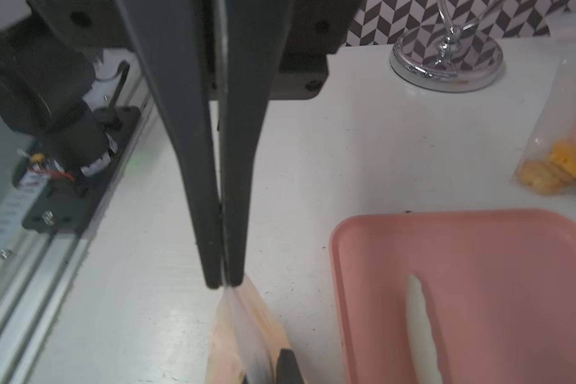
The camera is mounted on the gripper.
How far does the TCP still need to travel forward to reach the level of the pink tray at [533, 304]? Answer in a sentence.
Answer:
The remaining forward travel before the fingers are even with the pink tray at [533, 304] is 5.2 in.
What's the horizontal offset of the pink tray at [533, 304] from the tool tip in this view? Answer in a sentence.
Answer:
Lining my fingers up with the pink tray at [533, 304] takes a sideways move of 10.0 in right.
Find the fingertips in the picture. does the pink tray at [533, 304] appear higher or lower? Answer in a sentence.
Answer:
In the picture, the pink tray at [533, 304] appears higher than the fingertips.
